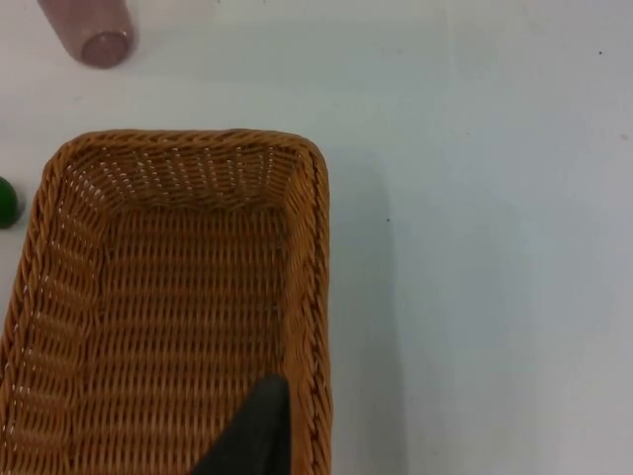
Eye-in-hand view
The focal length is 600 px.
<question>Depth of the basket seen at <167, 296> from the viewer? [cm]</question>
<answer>43.7 centimetres, roughly.</answer>
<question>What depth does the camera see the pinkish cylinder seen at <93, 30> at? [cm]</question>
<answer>Roughly 51.2 centimetres from the viewpoint.</answer>
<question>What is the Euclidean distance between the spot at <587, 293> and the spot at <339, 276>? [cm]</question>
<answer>Roughly 17.8 centimetres.</answer>
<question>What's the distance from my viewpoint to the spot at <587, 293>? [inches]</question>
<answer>Looks like 17.2 inches.</answer>
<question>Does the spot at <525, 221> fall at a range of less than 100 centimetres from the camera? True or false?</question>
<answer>True.</answer>
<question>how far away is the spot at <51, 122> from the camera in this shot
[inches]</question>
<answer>It's about 20.6 inches away.</answer>
